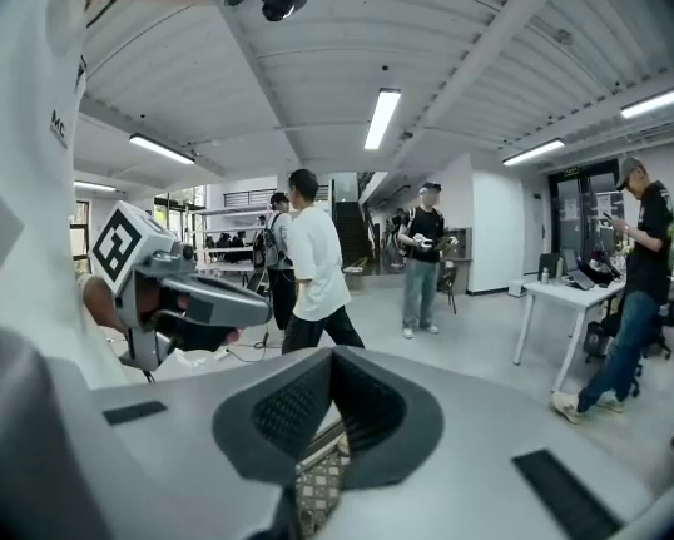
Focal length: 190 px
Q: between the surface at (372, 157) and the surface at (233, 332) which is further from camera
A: That would be the surface at (372, 157).
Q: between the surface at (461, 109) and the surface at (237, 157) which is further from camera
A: That would be the surface at (237, 157).
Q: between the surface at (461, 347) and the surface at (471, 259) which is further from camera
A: That would be the surface at (471, 259).
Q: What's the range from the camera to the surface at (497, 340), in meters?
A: Estimated at 1.71 metres.
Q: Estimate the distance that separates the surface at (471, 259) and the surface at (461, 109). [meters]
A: ~2.54 metres
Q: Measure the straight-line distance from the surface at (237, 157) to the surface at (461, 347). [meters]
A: About 4.48 metres, straight-line.
